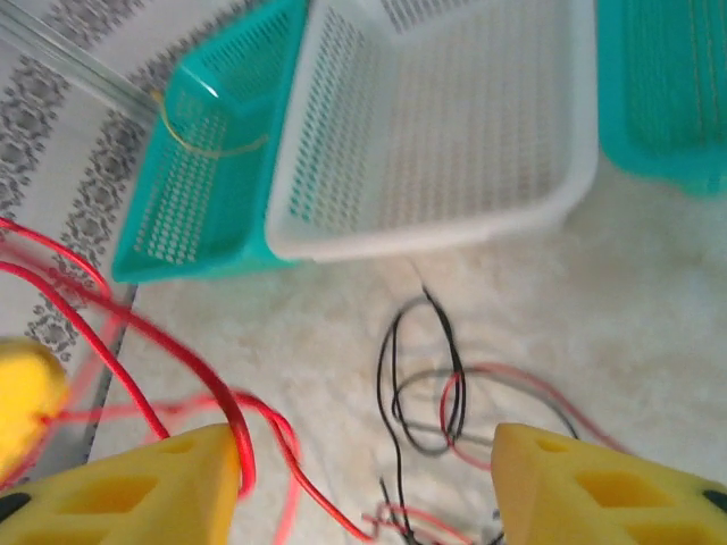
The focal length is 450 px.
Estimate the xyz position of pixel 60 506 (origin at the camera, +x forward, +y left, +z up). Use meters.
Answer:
(0.061, 0.042, -0.032)

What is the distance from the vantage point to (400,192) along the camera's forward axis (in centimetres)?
44.9

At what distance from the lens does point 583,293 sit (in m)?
0.326

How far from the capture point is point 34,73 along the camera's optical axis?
68.4cm

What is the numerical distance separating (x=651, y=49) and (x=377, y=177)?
9.97 inches

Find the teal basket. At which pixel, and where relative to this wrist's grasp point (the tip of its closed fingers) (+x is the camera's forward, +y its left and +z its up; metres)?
[194, 227], offset (0.529, 0.237, 0.105)

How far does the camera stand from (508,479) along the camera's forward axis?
0.284ft

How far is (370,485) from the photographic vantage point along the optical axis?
37.1 centimetres

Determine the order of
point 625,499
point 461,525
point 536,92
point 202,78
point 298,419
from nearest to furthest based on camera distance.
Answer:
1. point 625,499
2. point 461,525
3. point 536,92
4. point 298,419
5. point 202,78

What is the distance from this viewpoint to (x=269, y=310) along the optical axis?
0.514m

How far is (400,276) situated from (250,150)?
339 mm

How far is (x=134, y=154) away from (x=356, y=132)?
52.9 cm

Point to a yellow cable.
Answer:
(182, 142)

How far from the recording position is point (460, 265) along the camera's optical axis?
1.286 ft

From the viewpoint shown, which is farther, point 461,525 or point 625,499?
point 461,525

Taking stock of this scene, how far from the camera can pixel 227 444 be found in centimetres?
8.6

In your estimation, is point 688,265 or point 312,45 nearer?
point 688,265

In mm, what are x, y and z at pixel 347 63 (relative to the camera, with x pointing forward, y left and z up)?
(483, 18, 233)

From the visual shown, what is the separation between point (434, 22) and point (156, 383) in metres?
0.566
